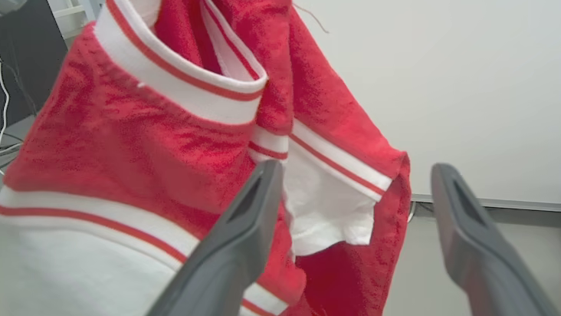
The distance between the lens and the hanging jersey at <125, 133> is 13 cm.
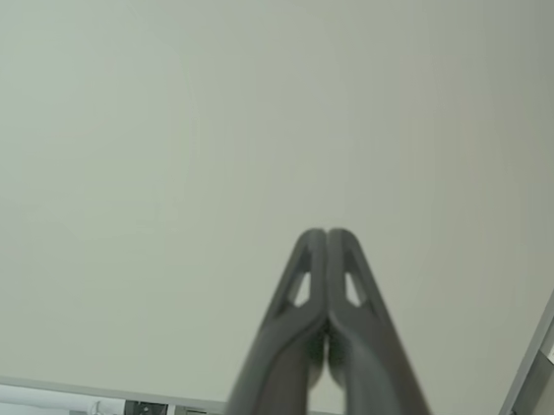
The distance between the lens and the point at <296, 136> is 69 cm.
